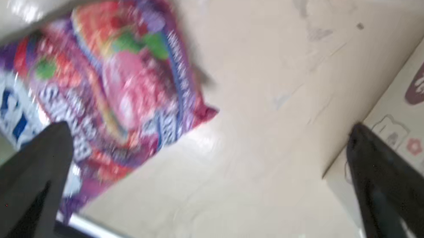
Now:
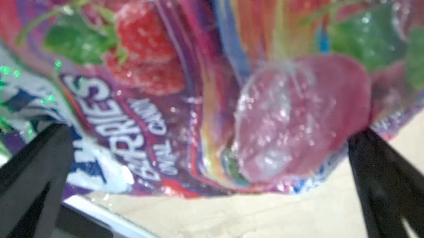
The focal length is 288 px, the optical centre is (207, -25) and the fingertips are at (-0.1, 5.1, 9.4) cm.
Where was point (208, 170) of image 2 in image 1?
[108, 129]
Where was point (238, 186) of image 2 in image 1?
[124, 138]
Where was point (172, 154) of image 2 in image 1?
[91, 125]
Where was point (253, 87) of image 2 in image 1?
[105, 74]
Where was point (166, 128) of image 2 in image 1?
[84, 107]
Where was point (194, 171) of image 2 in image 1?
[104, 135]
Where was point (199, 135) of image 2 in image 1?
[97, 105]
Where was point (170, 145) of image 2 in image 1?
[88, 118]
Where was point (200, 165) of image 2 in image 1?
[104, 127]
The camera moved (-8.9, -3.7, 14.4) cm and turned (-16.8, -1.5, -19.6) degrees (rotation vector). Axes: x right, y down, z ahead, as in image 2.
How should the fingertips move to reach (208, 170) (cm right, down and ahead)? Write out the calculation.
In image 1: (108, 129)
Lens distortion: small
Without the rotation = (108, 129) rotated by (16.8, 1.5, 19.6) degrees = (96, -2)
Parallax in y = -2 − 170 = -172 px
Pixels from centre = -2 − (-25) = 23 px
Depth = (focal length × move down − pixels from centre × move ahead) ÷ parallax = (288 × (-3.7) − 23 × 14.4) ÷ (-172) = (-1065.6 − 331.2) ÷ (-172) = -1396.8 ÷ (-172) = 8.1 cm
Right of the camera ≈ 0.0 cm
Down from the camera ≈ 5.2 cm
From the fingertips = (right, down, depth) − fingertips = (0.0, 5.2, 8.1) − (-0.1, 5.1, 9.4) = (0.1, 0.1, -1.3) cm
Between the fingers? yes
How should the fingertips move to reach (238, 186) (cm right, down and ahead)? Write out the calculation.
In image 1: (124, 138)
Lens distortion: small
Without the rotation = (124, 138) rotated by (16.8, 1.5, 19.6) degrees = (108, 10)
Parallax in y = 10 − 186 = -176 px
Pixels from centre = 10 − (-25) = 35 px
Depth = (focal length × move down − pixels from centre × move ahead) ÷ parallax = (288 × (-3.7) − 35 × 14.4) ÷ (-176) = (-1065.6 − 504) ÷ (-176) = -1569.6 ÷ (-176) = 8.9 cm
Right of the camera ≈ 1.0 cm
Down from the camera ≈ 6.2 cm
From the fingertips = (right, down, depth) − fingertips = (1.0, 6.2, 8.9) − (-0.1, 5.1, 9.4) = (1.1, 1.1, -0.5) cm
Between the fingers? yes
